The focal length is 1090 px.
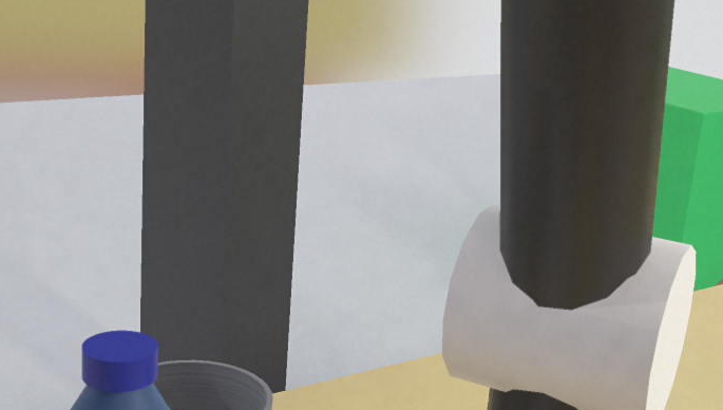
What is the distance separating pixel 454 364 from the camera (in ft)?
1.706

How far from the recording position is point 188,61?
6.256 feet

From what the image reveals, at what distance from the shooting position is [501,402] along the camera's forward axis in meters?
0.525

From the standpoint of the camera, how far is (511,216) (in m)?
0.478

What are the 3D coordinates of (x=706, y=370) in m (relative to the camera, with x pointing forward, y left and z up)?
(0.856, -0.272, -0.130)

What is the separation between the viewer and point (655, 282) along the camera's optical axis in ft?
1.561

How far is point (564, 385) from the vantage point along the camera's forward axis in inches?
19.38

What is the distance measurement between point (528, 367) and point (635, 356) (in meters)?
0.051

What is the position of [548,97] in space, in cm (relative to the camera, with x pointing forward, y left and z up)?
(43.1, -7.4, 4.2)

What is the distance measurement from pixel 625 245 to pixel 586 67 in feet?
0.299

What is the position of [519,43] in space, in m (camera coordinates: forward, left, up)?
(0.429, -0.062, 0.064)

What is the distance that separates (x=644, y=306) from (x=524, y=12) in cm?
14.3

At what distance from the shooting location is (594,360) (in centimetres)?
47.8

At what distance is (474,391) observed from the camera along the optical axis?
31.14 inches

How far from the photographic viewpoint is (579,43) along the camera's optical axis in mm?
413
